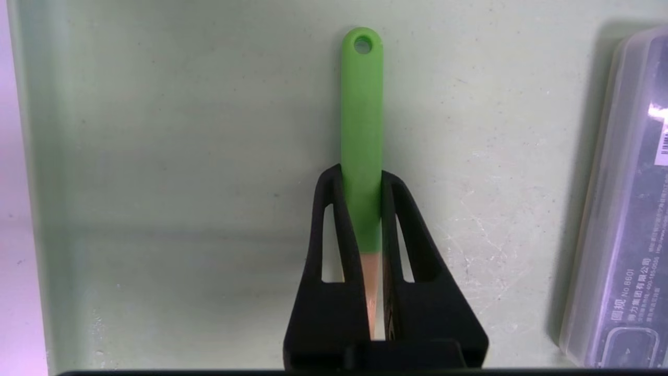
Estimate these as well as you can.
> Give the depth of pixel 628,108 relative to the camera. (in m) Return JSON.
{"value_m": 0.112}
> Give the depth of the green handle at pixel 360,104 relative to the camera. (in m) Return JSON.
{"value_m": 0.111}
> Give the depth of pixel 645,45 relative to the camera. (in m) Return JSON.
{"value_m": 0.108}
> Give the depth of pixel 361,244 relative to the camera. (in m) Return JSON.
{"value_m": 0.118}
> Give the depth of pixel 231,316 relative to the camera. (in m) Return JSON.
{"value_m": 0.136}
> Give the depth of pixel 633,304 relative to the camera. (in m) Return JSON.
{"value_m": 0.123}
